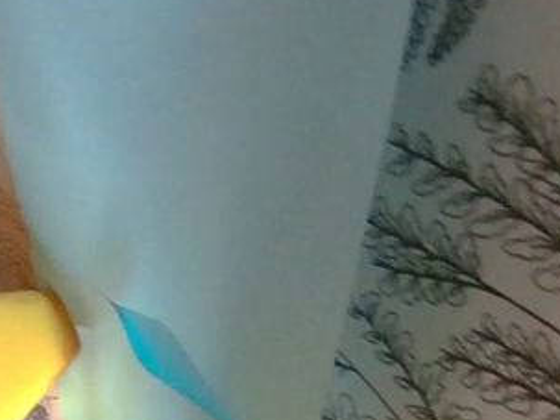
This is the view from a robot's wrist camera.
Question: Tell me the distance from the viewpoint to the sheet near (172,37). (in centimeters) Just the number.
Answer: 9.7

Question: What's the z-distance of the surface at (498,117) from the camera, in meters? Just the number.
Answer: 0.070

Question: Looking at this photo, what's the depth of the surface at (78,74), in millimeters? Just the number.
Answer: 114

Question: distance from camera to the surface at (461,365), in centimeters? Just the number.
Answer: 8.0

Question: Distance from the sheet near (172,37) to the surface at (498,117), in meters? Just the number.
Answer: 0.046

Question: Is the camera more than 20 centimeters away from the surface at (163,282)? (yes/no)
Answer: No.

